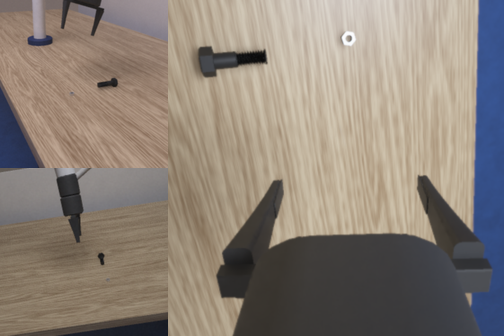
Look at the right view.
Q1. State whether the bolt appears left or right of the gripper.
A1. Left.

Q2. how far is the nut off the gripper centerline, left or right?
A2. Right by 0.003 meters.

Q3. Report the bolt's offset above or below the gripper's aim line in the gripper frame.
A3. Up by 0.046 meters.

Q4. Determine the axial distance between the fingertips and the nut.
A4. Around 0.127 meters.

